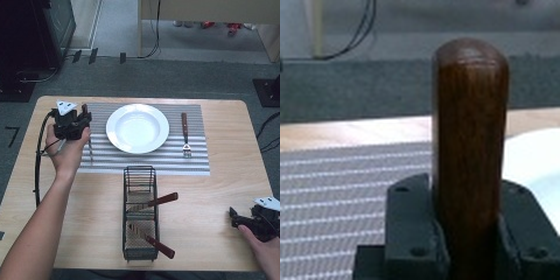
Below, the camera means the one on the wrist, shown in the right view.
What distance is there between pixel x=402, y=68 and pixel x=395, y=87? In millimetres, please.

113mm

How far into the scene is pixel x=402, y=68, counting from the camera? In millimetres, please.

1655mm

Distance from camera: which is greater, pixel x=330, y=222 or pixel x=381, y=159?

pixel x=381, y=159

the depth at pixel x=300, y=250? In millimetres, please.

277mm

At what distance from the camera does pixel x=395, y=87 appear? In millimetres, please.

1567mm

Pixel x=348, y=141 is how far from the camera? In millimetres, please.

353mm

Tell me if pixel x=332, y=166 is beyond 600mm from the camera.

no

